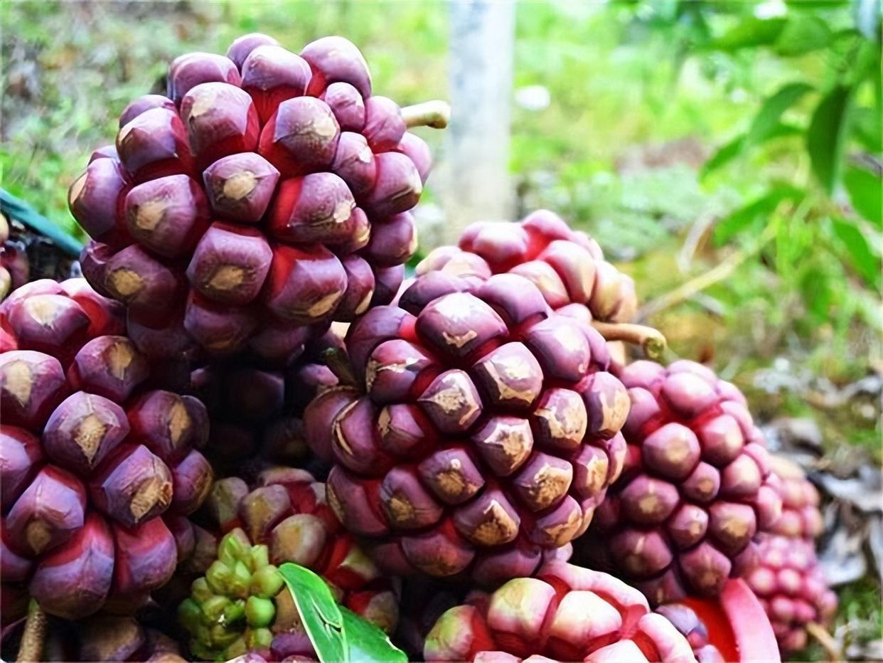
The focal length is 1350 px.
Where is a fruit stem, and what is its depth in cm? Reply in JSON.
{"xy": [634, 336], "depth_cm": 48.6}
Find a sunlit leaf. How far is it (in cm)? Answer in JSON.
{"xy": [828, 135], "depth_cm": 73.0}
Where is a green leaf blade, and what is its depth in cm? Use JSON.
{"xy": [753, 212], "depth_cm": 77.0}
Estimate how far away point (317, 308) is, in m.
0.418
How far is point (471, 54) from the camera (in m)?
0.752
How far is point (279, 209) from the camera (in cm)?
41.3
